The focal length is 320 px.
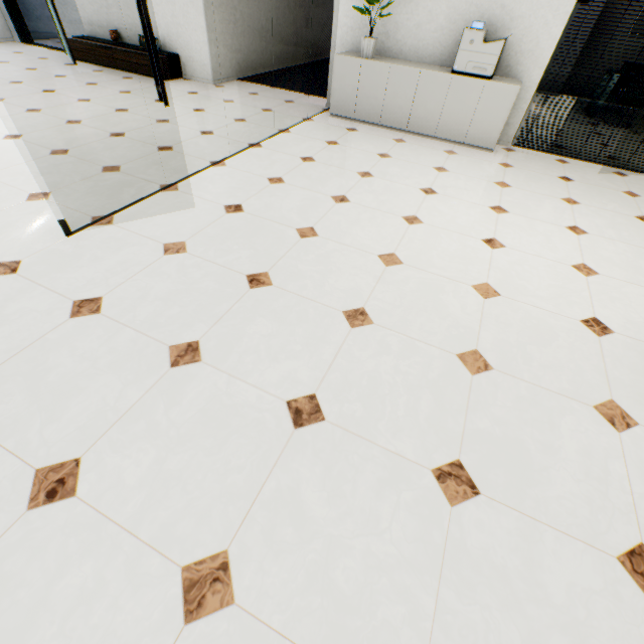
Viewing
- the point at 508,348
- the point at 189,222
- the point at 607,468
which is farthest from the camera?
the point at 189,222

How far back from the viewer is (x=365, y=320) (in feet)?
6.86

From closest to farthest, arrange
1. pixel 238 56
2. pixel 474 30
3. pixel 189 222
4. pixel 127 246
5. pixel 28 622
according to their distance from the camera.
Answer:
1. pixel 28 622
2. pixel 127 246
3. pixel 189 222
4. pixel 474 30
5. pixel 238 56

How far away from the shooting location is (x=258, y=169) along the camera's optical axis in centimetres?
360

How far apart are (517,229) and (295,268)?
226 centimetres

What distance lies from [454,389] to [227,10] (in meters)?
7.68

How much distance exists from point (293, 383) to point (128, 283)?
4.44ft

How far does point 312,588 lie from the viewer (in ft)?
3.74

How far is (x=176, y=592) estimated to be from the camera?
110cm

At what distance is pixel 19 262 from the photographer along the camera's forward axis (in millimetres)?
2207

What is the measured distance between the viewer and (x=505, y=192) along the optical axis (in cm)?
372

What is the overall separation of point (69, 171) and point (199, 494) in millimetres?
3520

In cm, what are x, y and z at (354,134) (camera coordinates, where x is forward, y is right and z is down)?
(477, 48, -278)

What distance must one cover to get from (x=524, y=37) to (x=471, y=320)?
448cm

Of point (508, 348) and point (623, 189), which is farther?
point (623, 189)

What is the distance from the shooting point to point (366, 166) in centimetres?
393

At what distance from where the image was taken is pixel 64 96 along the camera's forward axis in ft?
16.1

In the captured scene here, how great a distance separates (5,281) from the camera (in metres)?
2.07

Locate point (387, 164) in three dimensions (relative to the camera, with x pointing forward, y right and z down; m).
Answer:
(4.03, 0.83, -1.97)

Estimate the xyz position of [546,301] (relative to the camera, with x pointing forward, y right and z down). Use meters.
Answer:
(2.38, 1.66, -0.15)

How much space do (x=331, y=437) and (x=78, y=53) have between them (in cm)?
917

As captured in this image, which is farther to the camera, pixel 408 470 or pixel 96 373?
pixel 96 373

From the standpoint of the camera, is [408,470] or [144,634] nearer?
[144,634]
